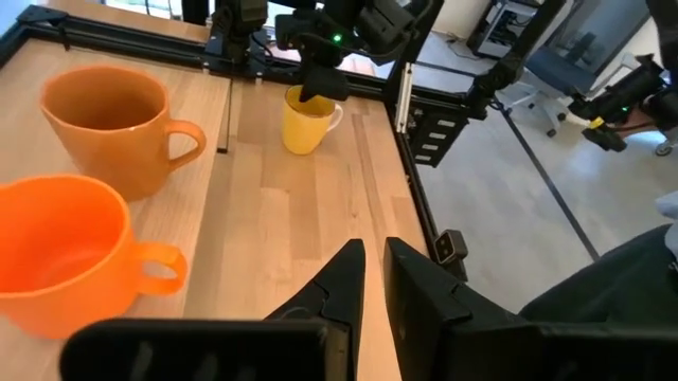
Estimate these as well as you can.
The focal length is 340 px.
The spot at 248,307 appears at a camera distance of 0.45 metres.
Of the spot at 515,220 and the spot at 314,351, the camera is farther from the spot at 515,220.
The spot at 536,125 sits 2.93 metres from the camera.
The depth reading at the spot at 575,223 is 2.14 metres.
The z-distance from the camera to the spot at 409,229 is 0.61 metres.
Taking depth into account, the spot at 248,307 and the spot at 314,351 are 0.45 metres apart.
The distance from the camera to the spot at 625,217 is 2.37 metres.
